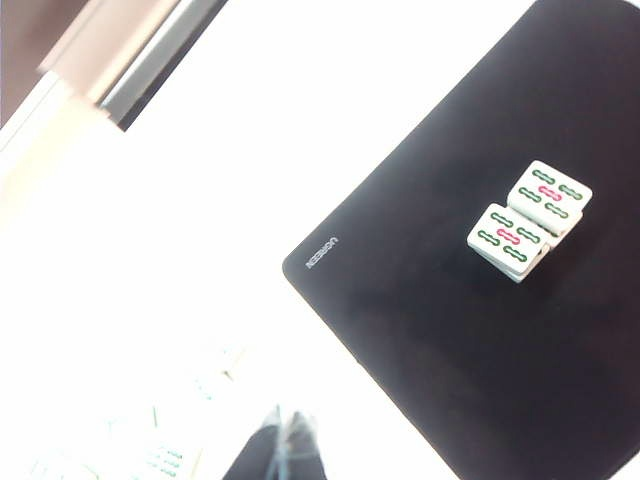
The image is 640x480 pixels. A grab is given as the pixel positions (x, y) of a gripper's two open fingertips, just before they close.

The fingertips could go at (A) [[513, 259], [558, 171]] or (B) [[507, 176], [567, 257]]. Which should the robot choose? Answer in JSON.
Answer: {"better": "B", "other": "finger_hits_object"}

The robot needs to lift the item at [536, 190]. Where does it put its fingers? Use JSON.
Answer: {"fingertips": [[486, 199], [568, 256]]}

